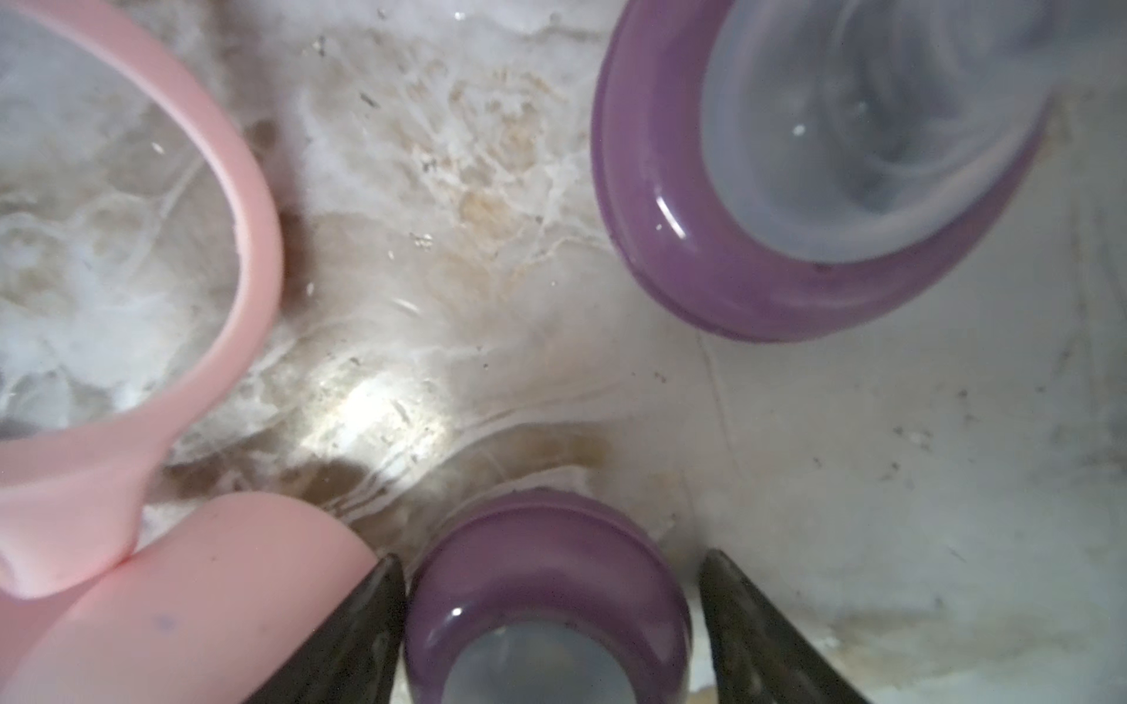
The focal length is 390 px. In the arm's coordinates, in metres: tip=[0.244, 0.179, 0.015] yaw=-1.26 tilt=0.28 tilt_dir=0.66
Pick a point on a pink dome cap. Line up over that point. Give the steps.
Pink dome cap: at (202, 596)
Spot straight below the gripper: (557, 574)
Gap right in the image: about -0.066 m
Gap up in the image: about 0.010 m (measured parallel to the ground, though from here the point appears below the landing spot)
Image right, in the arm's axes = (cos(yaw), sin(yaw)) = (cos(-1.26), sin(-1.26)) = (0.306, -0.952)
Image up, in the arm's axes = (-sin(yaw), cos(yaw)) = (0.952, 0.306)
Move = gap right * image right + gap up * image up = -0.066 * (0.306, -0.952) + 0.010 * (0.952, 0.306) = (-0.011, 0.066) m
New position = tip + move = (0.244, 0.179) + (-0.011, 0.066) = (0.233, 0.245) m
Distance to move = sqrt((-0.011)^2 + 0.066^2) = 0.067 m
Lined up before moving (within 0.02 m)? 0.067 >= 0.02, so no
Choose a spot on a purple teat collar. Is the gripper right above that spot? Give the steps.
Purple teat collar: at (550, 538)
Spot straight below the gripper: (557, 574)
Gap right in the image: about 0.000 m
Gap up in the image: about 0.019 m
Image right, in the arm's axes = (cos(yaw), sin(yaw)) = (cos(-1.26), sin(-1.26)) = (0.306, -0.952)
Image up, in the arm's axes = (-sin(yaw), cos(yaw)) = (0.952, 0.306)
Move = gap right * image right + gap up * image up = 0.000 * (0.306, -0.952) + 0.019 * (0.952, 0.306) = (0.018, 0.006) m
New position = tip + move = (0.244, 0.179) + (0.018, 0.006) = (0.262, 0.185) m
Distance to move = sqrt(0.018^2 + 0.006^2) = 0.019 m
Lined up (within 0.02 m)? 0.019 < 0.02, so yes
